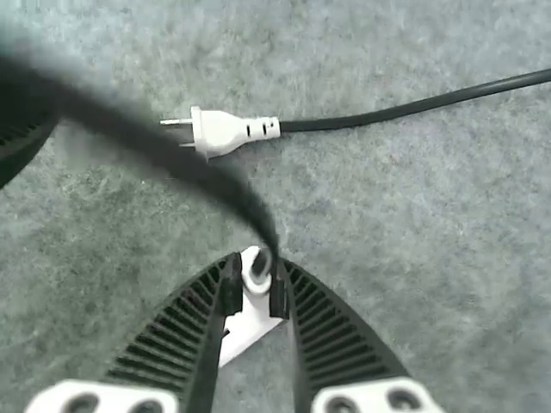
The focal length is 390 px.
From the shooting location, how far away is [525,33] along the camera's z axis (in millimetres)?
217

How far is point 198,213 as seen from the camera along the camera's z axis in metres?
0.182

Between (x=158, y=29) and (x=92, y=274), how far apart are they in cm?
13.5

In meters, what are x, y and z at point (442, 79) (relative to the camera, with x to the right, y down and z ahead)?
(0.090, -0.065, 0.208)

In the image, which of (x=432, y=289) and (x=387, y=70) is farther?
(x=387, y=70)

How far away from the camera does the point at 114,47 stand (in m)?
0.212

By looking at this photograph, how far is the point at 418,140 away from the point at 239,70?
0.325 feet

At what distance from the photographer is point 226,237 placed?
17.9 centimetres

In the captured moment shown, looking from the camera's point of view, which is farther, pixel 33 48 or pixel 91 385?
pixel 33 48

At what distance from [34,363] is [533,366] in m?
0.207

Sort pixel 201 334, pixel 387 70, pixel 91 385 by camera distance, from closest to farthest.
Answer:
pixel 91 385
pixel 201 334
pixel 387 70

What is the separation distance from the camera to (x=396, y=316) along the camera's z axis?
0.559 ft

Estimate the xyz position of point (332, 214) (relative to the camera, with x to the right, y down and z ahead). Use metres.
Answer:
(0.029, 0.006, 0.183)

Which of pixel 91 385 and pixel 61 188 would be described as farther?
pixel 61 188

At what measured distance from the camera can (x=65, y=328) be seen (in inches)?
6.49

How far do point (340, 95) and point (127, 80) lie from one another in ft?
0.365

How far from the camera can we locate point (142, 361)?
3.30 inches

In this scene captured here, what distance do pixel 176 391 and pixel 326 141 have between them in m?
0.143

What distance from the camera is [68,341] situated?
0.163 meters

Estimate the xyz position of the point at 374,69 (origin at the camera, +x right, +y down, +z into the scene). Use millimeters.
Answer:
(55, -71, 209)

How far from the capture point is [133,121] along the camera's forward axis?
19.7 centimetres

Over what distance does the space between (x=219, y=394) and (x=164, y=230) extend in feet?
0.242

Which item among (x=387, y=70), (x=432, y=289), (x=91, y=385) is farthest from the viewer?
(x=387, y=70)
